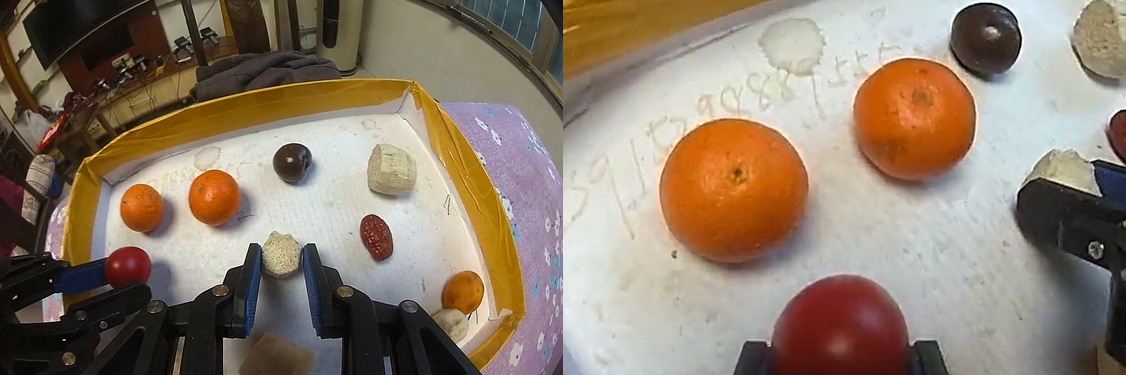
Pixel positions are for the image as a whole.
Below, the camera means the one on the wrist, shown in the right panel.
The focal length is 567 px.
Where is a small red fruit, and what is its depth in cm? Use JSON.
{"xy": [842, 348], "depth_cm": 10.6}
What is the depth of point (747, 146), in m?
0.125
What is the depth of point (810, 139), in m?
0.167
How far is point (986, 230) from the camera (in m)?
0.172
